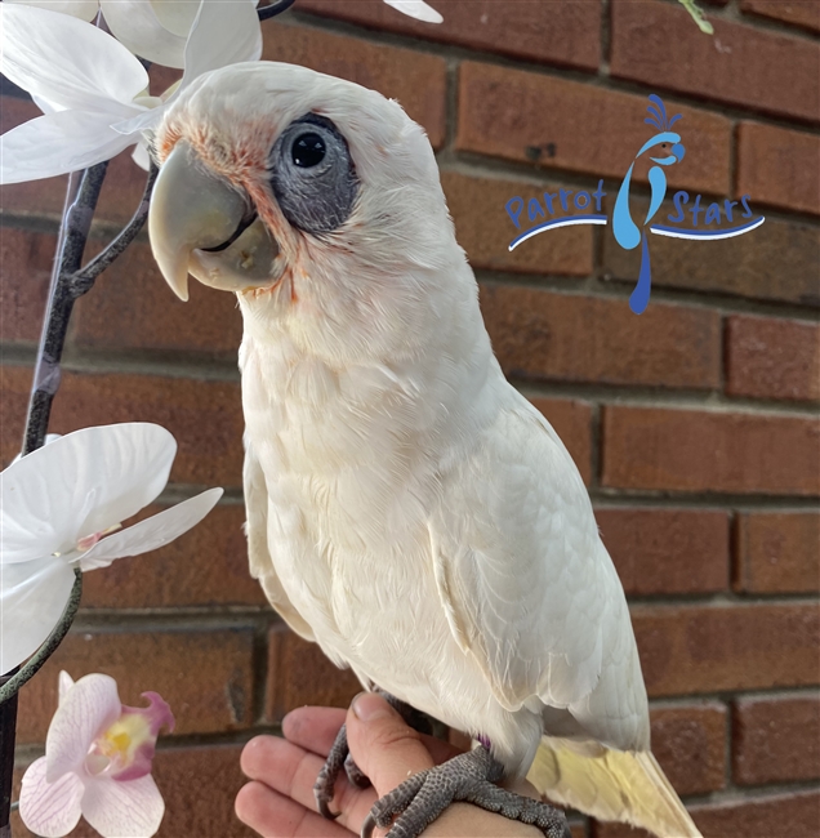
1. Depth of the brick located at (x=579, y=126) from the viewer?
25.4 inches
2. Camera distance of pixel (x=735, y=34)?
26.9 inches
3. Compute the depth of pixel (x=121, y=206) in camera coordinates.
22.1 inches
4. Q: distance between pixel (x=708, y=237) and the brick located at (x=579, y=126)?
5.7 inches
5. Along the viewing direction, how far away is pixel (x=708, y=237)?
27.2 inches
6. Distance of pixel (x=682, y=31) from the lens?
26.3 inches
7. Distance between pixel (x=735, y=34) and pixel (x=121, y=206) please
19.9 inches
